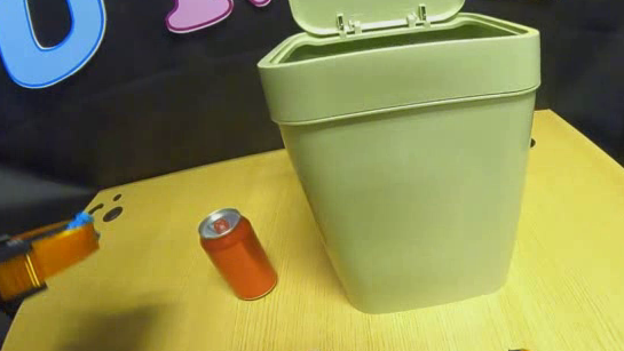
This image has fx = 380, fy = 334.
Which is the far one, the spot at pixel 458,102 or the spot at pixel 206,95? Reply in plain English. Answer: It would be the spot at pixel 206,95.
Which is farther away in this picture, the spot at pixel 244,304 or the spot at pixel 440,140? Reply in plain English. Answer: My answer is the spot at pixel 244,304.
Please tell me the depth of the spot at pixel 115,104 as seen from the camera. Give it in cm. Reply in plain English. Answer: Roughly 63.1 cm.
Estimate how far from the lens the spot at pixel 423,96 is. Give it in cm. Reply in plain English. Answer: I'd say 21.9 cm.
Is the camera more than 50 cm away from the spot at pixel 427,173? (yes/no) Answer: no
